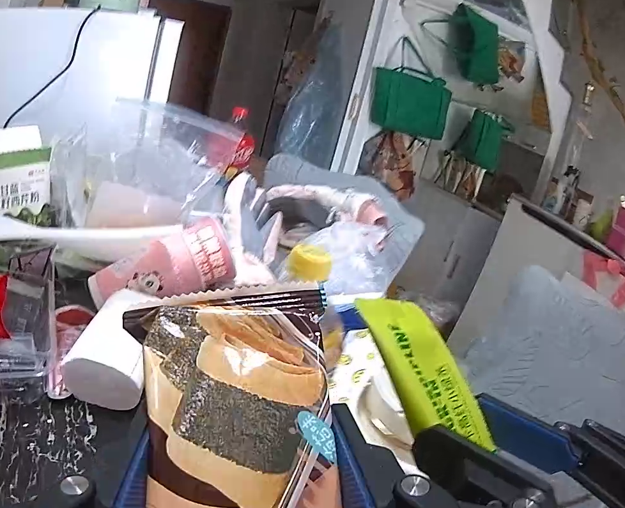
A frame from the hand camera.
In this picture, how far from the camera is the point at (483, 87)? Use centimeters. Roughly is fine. ~224 centimeters
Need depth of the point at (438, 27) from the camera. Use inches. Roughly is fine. ~75 inches
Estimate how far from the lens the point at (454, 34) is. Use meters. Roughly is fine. ~1.94 meters
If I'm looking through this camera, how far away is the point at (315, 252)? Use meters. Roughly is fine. ~0.28 meters
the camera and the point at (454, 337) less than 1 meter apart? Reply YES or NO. NO
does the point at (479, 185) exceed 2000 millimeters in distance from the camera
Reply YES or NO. YES
